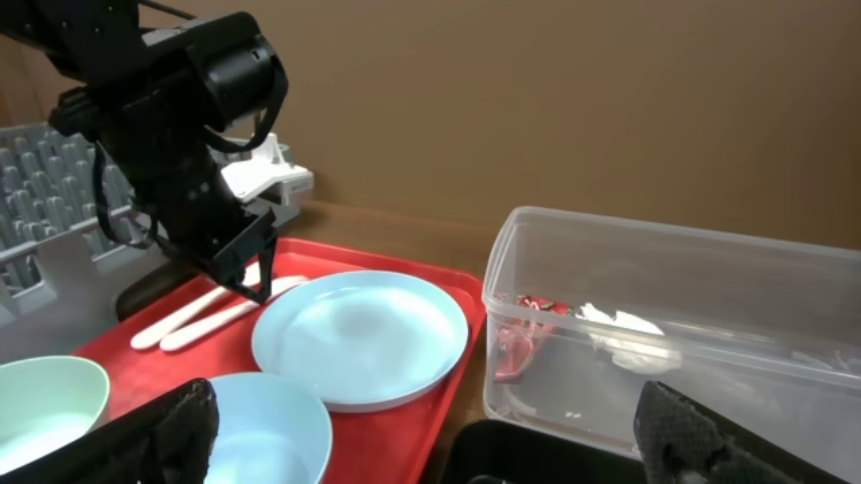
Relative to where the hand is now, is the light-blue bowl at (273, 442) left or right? left
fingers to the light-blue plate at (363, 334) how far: 31.4 centimetres
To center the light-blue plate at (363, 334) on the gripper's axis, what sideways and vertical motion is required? left by 5.9 centimetres; down by 17.2 centimetres
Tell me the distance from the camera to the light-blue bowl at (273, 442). 28.4 centimetres
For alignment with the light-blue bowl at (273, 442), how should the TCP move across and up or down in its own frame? left by 10.1 centimetres; down by 16.7 centimetres
